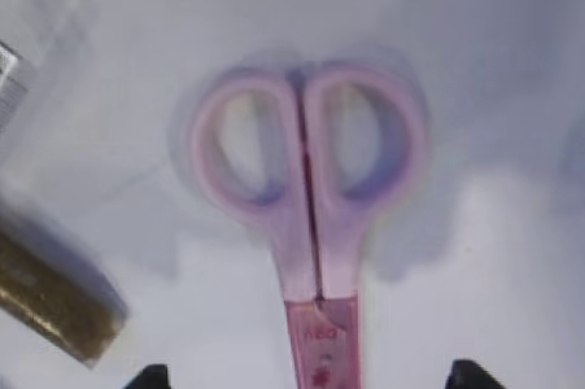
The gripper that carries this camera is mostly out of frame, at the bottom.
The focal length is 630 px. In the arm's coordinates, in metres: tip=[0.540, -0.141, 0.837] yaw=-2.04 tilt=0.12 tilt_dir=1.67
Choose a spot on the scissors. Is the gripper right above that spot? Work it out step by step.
Scissors: at (315, 222)
Going straight down, the gripper lands at: (317, 280)
Error right in the picture ≈ -0.001 m
Error up in the picture ≈ 0.014 m
Picture right, in the arm's axes = (cos(yaw), sin(yaw)) = (cos(-2.04), sin(-2.04)) = (-0.452, -0.892)
Picture up, in the arm's axes = (-sin(yaw), cos(yaw)) = (0.892, -0.452)
Move = error right × picture right + error up × picture up = -0.001 × (-0.452, -0.892) + 0.014 × (0.892, -0.452) = (0.013, -0.005) m
Target = tip + move = (0.540, -0.141) + (0.013, -0.005) = (0.553, -0.146) m
Distance to move = √(0.013² + (-0.005)²) = 0.014 m
Lined up (within 0.02 m)? 0.014 < 0.02, so yes
